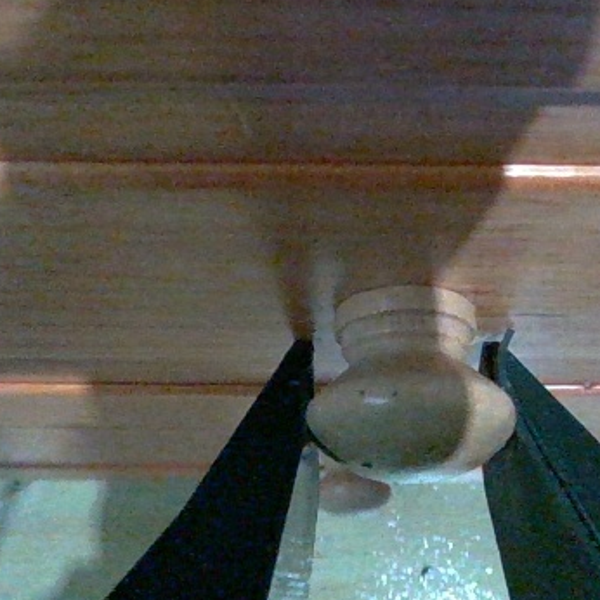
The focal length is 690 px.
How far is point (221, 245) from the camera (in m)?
0.073
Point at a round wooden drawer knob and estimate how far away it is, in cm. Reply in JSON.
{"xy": [408, 403], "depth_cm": 7.5}
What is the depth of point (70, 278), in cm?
7.9
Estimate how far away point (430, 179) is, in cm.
6.4
